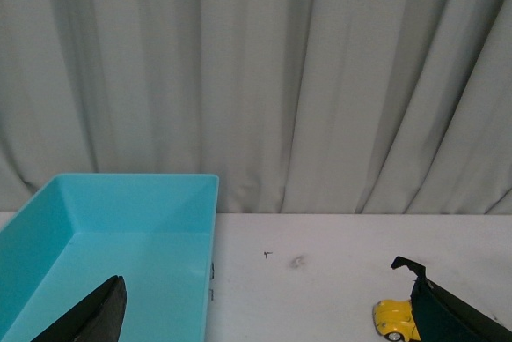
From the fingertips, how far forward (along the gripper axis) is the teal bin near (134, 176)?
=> 38.3 cm.
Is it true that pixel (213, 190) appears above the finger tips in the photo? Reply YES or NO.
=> YES.
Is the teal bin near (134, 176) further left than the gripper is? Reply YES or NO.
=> YES.
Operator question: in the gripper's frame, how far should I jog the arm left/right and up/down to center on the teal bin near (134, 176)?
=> Left by 14.7 cm; down by 15.0 cm.
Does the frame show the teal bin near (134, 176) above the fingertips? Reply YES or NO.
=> YES.
